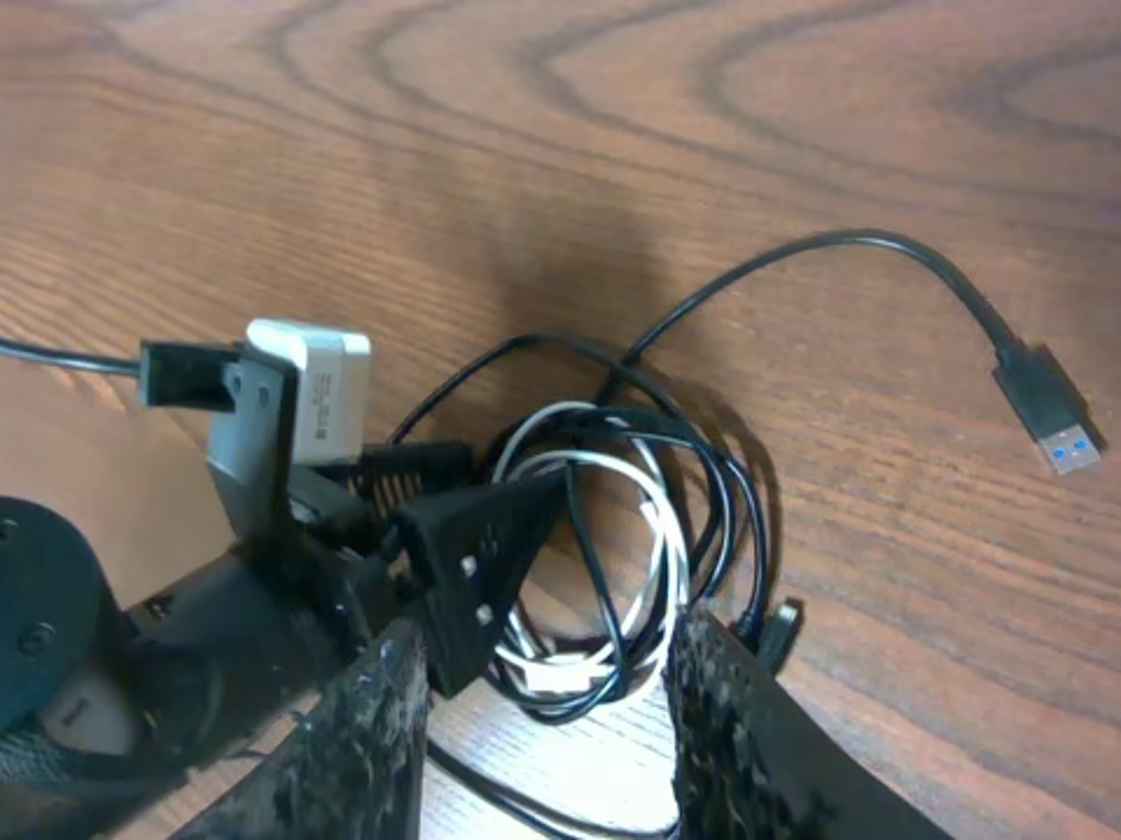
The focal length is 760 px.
1. How far does the black USB plug extend at its longest in cm? Digits only.
4.4
